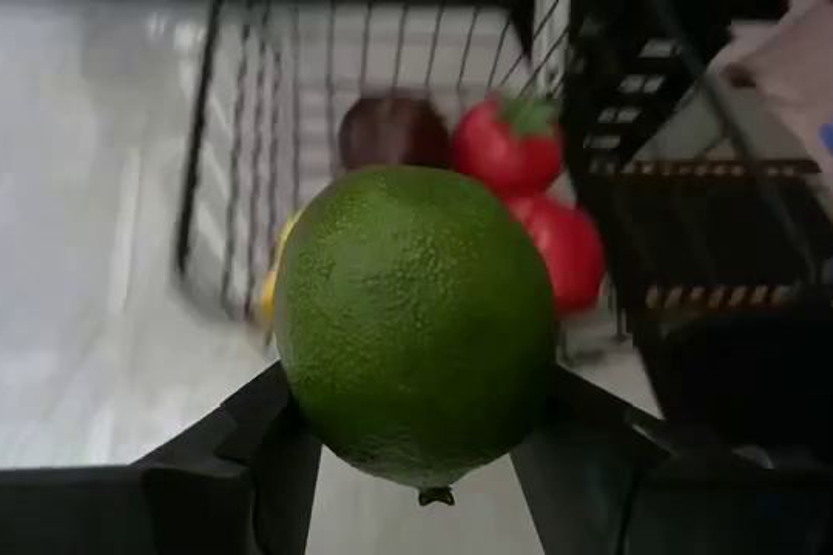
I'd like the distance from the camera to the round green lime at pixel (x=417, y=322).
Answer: About 0.067 metres
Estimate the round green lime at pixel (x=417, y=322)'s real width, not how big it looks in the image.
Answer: About 0.044 metres
